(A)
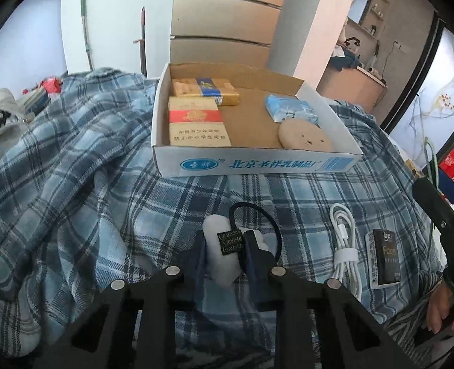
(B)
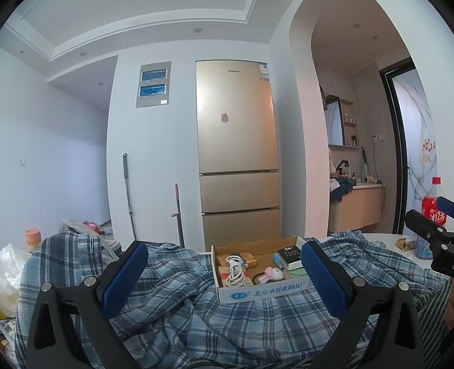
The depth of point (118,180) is 151.3 centimeters.
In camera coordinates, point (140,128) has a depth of 151.7 centimeters.
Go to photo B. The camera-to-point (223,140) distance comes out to 111.7 centimeters.
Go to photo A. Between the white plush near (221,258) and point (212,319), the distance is 4.2 centimeters.
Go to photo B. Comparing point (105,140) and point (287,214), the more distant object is point (105,140).
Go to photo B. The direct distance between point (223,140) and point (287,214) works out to 93.2 centimeters.
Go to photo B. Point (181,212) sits 160.4 centimeters from the camera.
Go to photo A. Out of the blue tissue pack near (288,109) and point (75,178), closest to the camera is point (75,178).
